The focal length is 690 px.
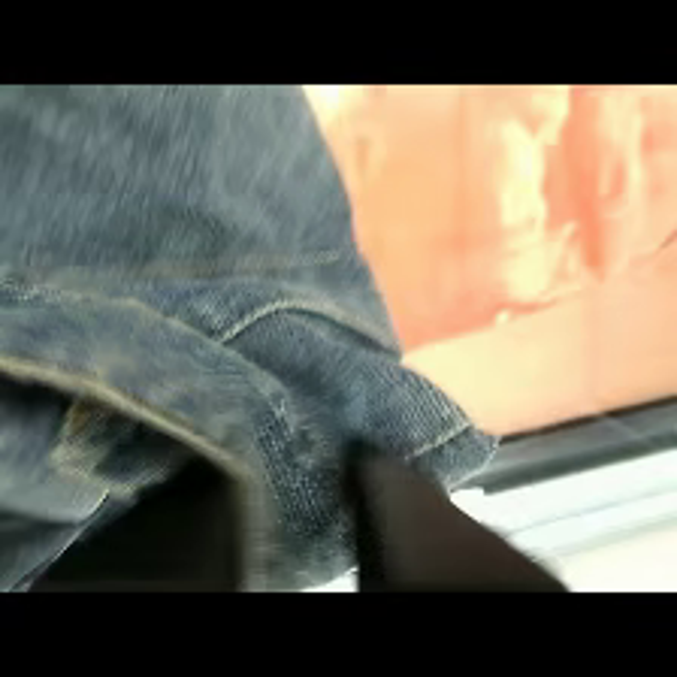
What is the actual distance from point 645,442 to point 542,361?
52 millimetres

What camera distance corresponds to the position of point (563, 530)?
0.25m

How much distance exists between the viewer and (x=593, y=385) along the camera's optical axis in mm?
242

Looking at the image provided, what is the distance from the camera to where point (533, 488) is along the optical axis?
0.25 meters

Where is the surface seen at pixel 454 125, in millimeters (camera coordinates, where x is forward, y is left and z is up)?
(209, -48, 76)

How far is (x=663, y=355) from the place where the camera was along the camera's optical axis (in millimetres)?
243

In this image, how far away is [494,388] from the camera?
23.7 cm

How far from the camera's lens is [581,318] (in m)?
0.23

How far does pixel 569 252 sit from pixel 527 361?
0.04 metres

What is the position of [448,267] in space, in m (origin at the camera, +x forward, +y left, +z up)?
(0.222, -0.050, 0.035)

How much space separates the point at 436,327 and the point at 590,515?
0.09 m

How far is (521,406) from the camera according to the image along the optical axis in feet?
0.79

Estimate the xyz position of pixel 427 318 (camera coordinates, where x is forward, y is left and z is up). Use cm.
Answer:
(22.6, -4.4, 1.9)

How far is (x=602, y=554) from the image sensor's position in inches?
10.12

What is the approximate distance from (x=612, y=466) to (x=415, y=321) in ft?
0.31

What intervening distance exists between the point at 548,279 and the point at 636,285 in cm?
3.2

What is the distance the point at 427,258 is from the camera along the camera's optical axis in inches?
8.62

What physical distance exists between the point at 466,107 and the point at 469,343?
0.242 feet
